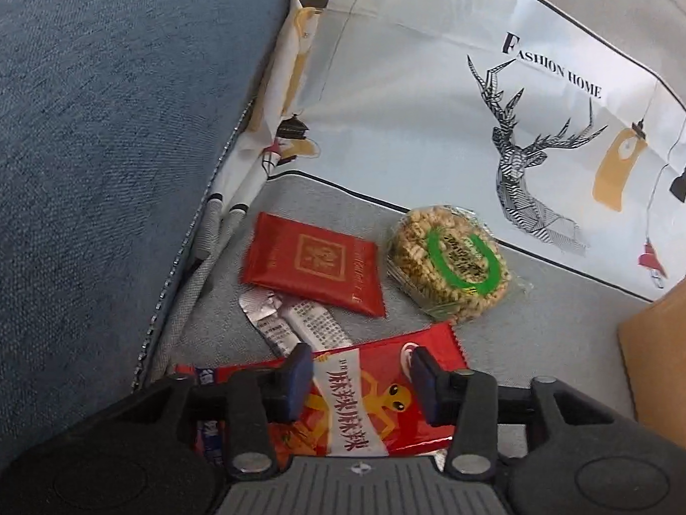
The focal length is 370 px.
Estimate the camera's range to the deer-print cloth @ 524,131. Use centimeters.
Maybe 35 centimeters.
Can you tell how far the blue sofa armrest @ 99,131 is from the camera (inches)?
3 inches or so.
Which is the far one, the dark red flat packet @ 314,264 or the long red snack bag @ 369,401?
That would be the dark red flat packet.
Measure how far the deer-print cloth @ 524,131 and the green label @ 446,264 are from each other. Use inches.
It's about 9 inches.
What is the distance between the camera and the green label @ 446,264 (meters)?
Somewhere near 0.22 meters.
